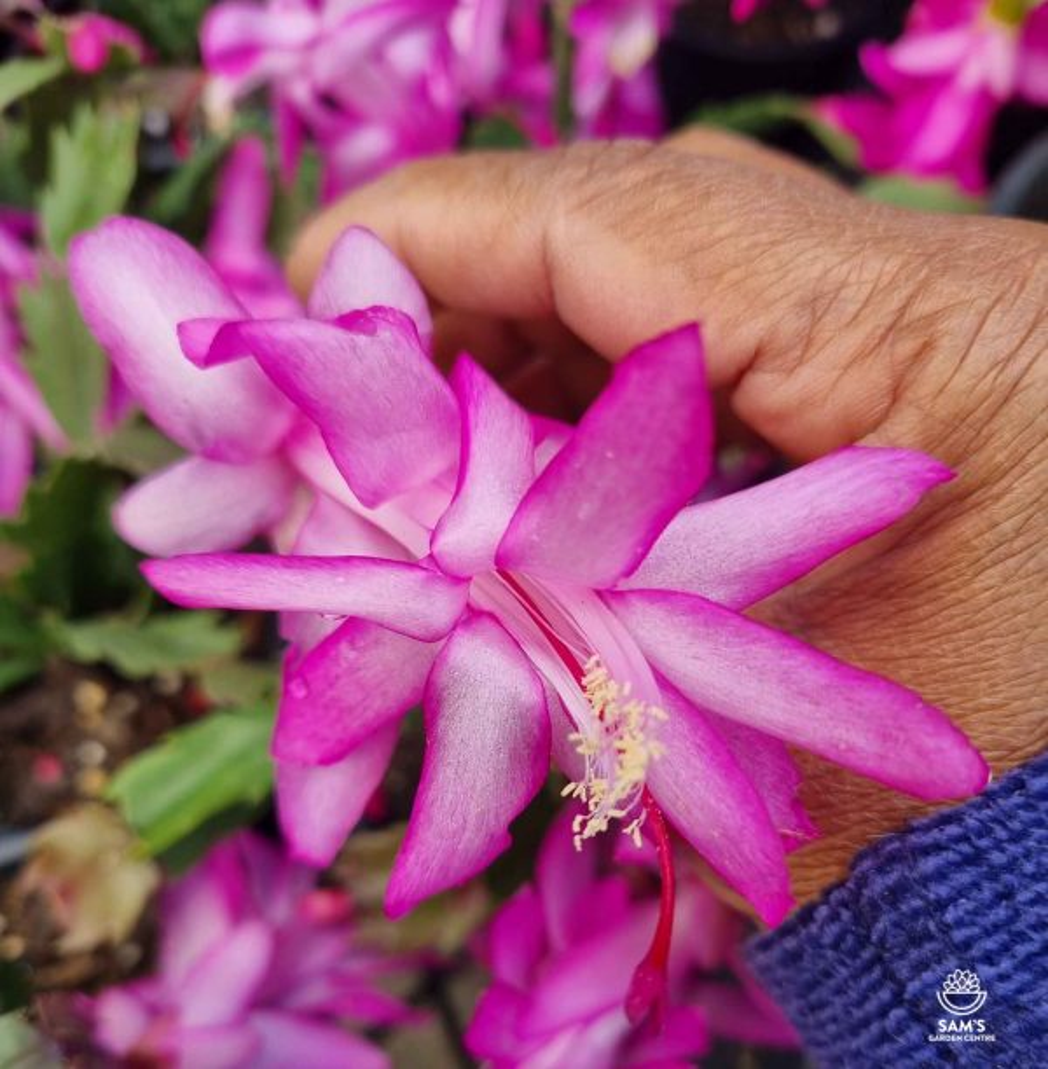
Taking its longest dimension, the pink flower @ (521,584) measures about 3.4 in.
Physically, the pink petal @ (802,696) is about 1.3 in in length.
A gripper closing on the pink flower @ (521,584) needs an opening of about 2.2 in.
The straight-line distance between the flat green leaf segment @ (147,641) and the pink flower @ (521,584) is 3.2 in.
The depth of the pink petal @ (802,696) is 5.4 in.
